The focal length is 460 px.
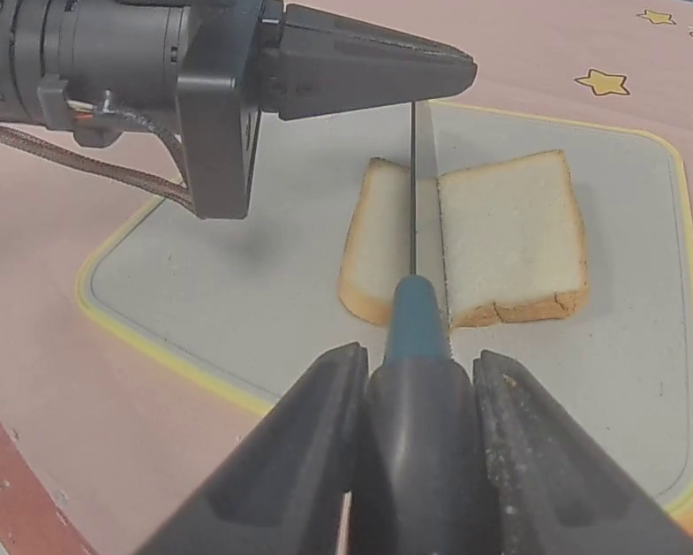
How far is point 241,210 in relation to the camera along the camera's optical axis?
13.3cm

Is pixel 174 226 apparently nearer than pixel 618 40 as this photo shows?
Yes

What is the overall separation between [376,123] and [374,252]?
0.10 metres

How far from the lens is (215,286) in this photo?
194 millimetres

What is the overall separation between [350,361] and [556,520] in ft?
0.15

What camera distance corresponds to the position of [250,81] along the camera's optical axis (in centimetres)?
11.8

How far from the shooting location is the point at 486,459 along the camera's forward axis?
0.251ft

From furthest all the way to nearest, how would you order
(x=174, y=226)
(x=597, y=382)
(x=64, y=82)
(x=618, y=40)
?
(x=618, y=40)
(x=174, y=226)
(x=597, y=382)
(x=64, y=82)

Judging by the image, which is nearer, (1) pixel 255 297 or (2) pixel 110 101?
(2) pixel 110 101

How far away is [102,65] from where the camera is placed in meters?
0.12

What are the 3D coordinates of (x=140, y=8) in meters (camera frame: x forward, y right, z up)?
(0.112, -0.062, 0.071)

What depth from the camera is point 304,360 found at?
0.17m

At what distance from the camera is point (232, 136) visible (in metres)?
0.11

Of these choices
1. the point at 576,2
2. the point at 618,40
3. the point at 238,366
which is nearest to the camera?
the point at 238,366

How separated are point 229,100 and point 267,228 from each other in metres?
0.11

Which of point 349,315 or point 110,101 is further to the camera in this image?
point 349,315

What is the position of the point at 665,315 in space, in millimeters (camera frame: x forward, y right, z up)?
(152, 116, -22)

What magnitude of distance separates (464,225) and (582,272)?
0.164 ft

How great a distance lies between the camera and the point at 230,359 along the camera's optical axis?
17.2 centimetres

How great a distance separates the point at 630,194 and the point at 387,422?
0.577 feet

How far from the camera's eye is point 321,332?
6.77 inches

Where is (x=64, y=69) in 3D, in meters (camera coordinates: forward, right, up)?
(0.117, -0.086, 0.054)

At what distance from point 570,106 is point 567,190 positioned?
102 millimetres
